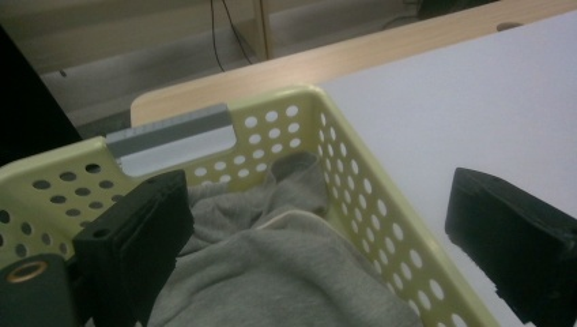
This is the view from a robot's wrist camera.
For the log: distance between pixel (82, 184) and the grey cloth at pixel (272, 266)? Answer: ~5.2 in
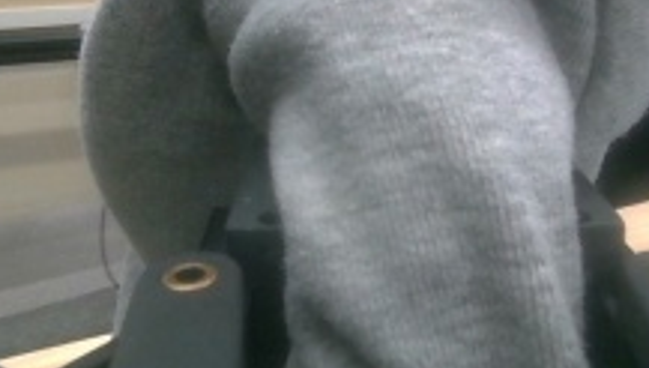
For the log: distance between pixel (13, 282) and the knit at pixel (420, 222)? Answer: ~66.1 in
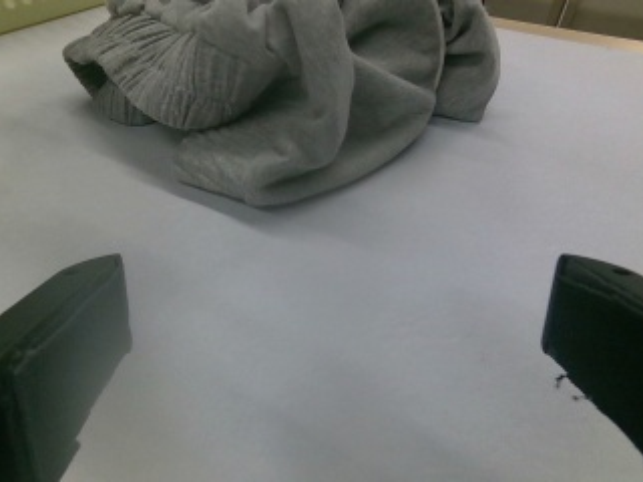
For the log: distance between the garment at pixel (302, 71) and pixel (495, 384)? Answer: ~5.1 in
